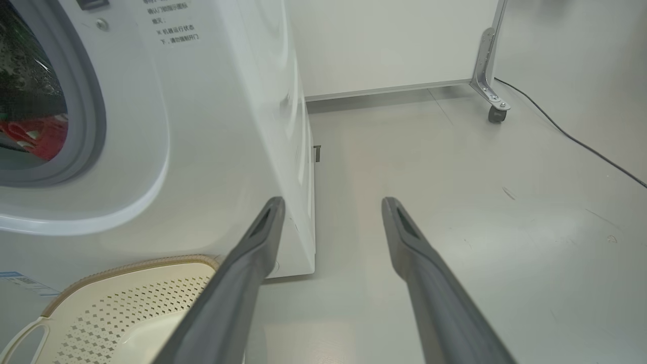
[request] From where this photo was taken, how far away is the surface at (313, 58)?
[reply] about 726 mm
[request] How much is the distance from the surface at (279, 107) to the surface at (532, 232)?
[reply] about 518 mm
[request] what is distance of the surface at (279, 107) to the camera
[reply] about 306 mm
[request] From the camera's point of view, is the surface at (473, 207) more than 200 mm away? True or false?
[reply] true
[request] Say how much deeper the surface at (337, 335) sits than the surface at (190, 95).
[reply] about 185 mm
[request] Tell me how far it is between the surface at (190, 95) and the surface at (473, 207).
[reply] about 549 mm
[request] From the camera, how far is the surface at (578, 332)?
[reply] about 339 mm
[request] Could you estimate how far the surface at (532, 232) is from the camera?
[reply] about 465 mm
